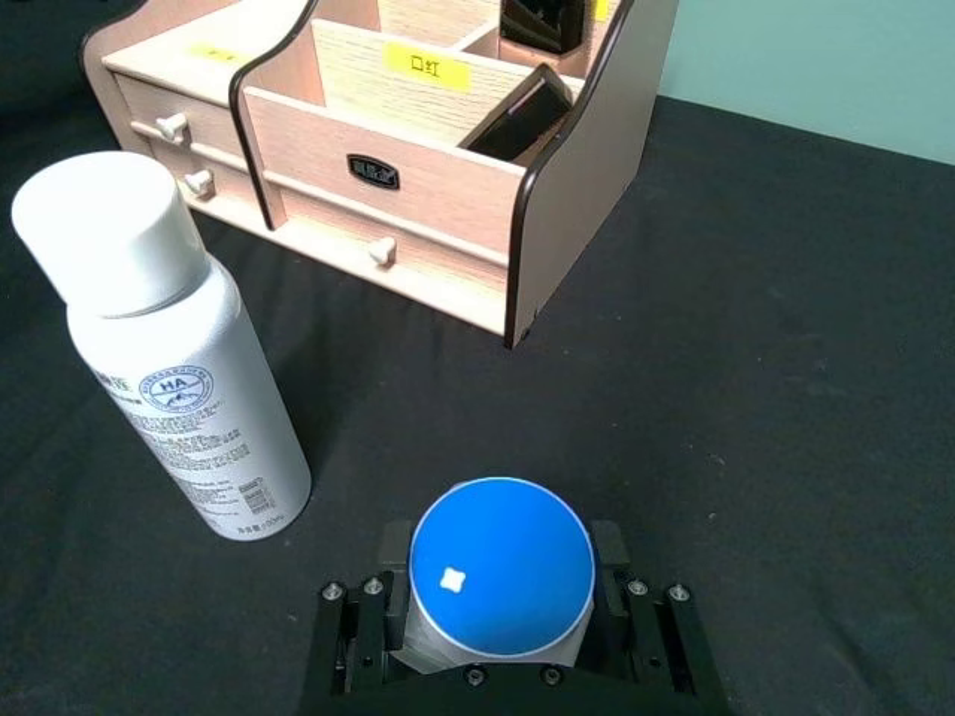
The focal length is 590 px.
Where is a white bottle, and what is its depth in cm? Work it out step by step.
Position in the image: (160, 327)
Opposite edges: (100, 381), (243, 308)
Span in the image = sqrt((243 - 100)**2 + (381 - 308)**2) = 161 px
Actual span ~ 4.1 cm
Distance from the camera = focal length * actual span / span in the image = 590 * 4.1 / 161 = 15.0 cm
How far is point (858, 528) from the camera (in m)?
0.235
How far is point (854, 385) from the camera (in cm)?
28.4
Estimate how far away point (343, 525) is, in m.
0.236
